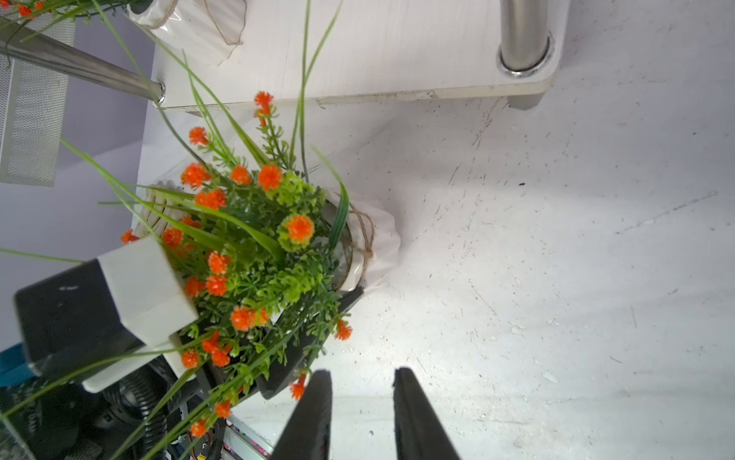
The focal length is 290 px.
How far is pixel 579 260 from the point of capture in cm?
22.1

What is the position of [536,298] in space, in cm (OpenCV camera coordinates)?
(13.2, 4.9, 23.3)

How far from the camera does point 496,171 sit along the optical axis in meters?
0.249

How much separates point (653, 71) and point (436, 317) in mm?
232

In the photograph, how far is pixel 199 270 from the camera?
0.454 ft

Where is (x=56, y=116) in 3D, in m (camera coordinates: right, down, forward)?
(-0.444, -0.151, 0.394)

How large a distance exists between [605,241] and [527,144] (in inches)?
3.41

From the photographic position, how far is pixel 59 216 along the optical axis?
510mm

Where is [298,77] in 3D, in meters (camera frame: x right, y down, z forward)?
(-0.067, -0.138, 0.276)

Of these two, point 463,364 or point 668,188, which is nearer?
point 668,188

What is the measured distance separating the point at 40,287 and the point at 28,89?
1.528 feet

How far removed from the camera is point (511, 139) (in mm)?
244

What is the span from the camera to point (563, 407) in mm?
223

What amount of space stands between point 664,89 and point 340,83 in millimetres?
234

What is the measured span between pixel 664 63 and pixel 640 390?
20.7 centimetres

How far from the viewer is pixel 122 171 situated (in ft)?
1.869

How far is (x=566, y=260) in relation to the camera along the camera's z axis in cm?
22.4

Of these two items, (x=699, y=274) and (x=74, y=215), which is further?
(x=74, y=215)

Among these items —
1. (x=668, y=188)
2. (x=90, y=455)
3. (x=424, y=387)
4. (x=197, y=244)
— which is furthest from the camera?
(x=424, y=387)

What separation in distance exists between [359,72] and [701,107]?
23.5 centimetres

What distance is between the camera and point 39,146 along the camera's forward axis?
386 millimetres

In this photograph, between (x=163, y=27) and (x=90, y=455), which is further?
(x=163, y=27)

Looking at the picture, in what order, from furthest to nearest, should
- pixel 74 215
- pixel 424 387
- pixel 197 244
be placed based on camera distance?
pixel 74 215 → pixel 424 387 → pixel 197 244
